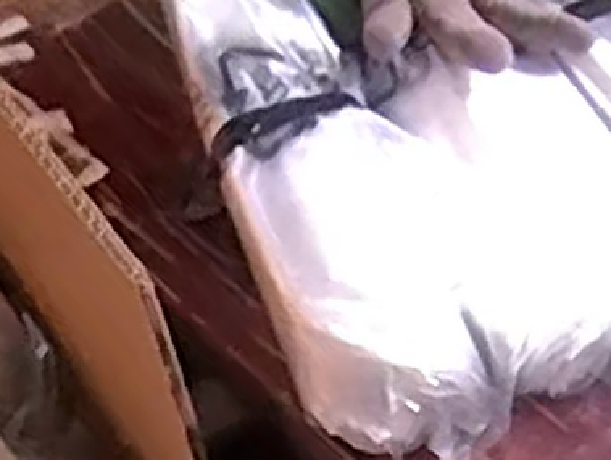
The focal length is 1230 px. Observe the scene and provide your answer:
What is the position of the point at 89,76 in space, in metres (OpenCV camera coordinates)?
(-0.106, -0.075, 0.625)

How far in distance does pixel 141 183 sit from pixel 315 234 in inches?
5.79

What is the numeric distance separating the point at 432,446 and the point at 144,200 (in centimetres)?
20.1

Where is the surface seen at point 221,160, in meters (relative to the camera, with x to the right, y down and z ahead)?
(-0.034, -0.029, 0.518)

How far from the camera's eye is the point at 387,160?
49.7 centimetres

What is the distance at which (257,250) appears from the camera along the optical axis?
0.484 metres

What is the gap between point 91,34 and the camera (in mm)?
655

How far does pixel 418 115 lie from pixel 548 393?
0.436 feet

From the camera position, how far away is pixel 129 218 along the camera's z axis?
0.581 metres

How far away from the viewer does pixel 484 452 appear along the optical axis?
0.476 m

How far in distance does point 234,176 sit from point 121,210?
0.095m

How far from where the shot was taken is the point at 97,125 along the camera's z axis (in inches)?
23.97

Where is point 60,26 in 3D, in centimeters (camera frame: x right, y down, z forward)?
(-12.6, -10.5, 65.7)

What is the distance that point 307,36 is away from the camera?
1.785 ft

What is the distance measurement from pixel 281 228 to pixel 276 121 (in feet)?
0.180

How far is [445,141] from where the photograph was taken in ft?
1.651

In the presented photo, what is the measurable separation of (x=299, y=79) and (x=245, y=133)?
0.035 metres

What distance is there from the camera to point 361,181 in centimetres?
49.2

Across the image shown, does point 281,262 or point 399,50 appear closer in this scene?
point 281,262
